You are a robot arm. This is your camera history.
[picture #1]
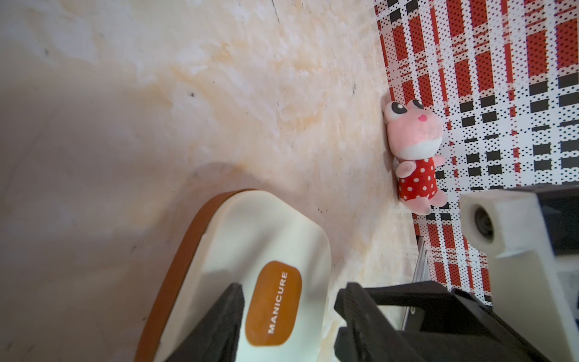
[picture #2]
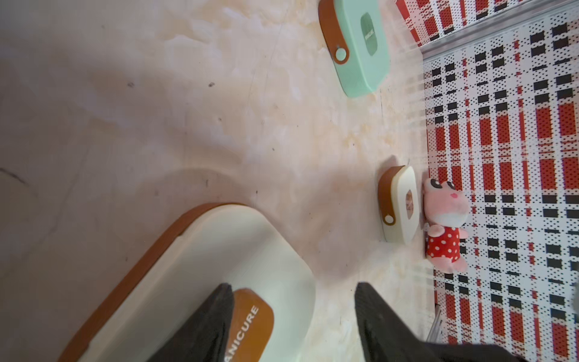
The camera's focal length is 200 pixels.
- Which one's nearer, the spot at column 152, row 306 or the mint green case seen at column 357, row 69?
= spot at column 152, row 306
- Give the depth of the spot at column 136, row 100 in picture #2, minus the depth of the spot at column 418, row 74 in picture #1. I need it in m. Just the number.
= -0.371
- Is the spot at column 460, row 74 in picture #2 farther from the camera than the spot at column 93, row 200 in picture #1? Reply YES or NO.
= YES.
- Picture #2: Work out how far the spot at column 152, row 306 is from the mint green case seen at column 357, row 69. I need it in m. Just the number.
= 0.242
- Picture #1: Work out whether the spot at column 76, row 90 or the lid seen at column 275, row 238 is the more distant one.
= lid seen at column 275, row 238
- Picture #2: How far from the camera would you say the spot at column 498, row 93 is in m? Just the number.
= 0.534
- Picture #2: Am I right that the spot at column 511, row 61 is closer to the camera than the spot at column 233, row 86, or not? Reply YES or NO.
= NO.
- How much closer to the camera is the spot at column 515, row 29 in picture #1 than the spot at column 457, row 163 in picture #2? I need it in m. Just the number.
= 0.227
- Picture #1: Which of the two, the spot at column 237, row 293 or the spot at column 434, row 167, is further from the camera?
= spot at column 434, row 167
